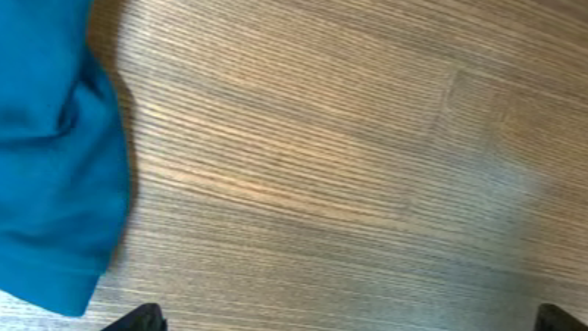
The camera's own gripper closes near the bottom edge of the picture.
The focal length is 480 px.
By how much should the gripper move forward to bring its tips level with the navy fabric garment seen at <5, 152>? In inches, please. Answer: around 3.6 inches
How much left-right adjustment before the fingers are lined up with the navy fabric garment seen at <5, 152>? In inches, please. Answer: 5.2 inches left
